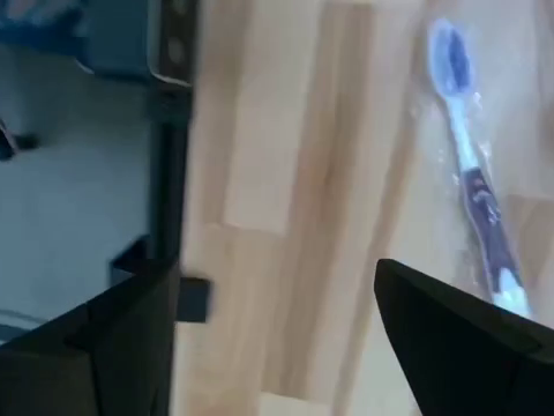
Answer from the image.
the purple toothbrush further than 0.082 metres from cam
Yep
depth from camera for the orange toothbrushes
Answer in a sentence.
I can't spot any orange toothbrushes.
